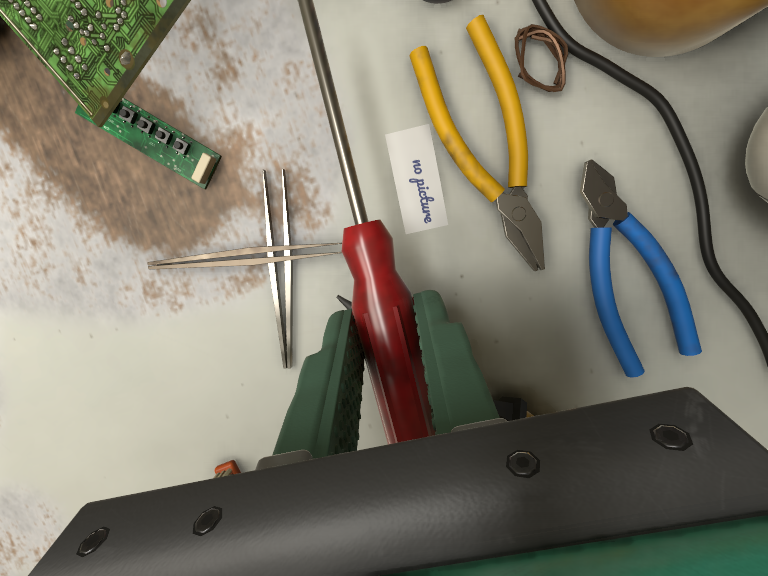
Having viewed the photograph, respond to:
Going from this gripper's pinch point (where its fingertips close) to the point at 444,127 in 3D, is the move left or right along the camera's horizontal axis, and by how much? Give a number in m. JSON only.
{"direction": "right", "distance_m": 0.026}

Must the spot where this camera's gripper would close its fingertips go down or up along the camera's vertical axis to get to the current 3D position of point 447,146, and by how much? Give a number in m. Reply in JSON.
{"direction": "up", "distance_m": 0.081}

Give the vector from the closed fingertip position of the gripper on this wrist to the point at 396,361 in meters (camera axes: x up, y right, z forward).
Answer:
(-0.014, 0.003, -0.016)

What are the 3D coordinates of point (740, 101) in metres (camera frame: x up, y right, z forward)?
(0.086, 0.164, 0.169)

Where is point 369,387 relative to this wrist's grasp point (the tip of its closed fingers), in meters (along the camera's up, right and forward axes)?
(-0.041, -0.010, 0.052)

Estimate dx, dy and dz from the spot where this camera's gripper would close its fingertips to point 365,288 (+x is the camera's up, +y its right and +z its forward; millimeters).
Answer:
(14, -9, -17)

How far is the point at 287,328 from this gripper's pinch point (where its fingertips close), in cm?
7.1

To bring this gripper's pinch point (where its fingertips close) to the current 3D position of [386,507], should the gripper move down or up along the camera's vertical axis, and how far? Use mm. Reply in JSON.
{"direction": "down", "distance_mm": 18}

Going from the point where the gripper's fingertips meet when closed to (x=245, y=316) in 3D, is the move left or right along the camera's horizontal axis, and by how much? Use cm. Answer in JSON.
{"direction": "left", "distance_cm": 7.8}

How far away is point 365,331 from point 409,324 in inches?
0.66

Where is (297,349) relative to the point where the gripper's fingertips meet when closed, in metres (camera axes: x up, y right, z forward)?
(-0.020, -0.050, 0.051)

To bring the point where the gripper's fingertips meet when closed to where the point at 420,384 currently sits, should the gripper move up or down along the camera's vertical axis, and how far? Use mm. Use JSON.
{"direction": "down", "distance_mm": 23}

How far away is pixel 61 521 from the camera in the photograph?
232mm

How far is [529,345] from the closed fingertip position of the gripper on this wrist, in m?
0.087

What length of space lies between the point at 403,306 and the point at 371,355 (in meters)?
0.023

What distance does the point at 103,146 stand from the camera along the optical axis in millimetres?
193

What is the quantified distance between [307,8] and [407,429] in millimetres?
155

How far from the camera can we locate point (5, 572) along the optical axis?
0.241 m

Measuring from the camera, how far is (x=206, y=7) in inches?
7.03

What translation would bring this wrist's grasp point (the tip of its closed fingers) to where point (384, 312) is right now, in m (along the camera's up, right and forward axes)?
(0.005, -0.002, -0.019)
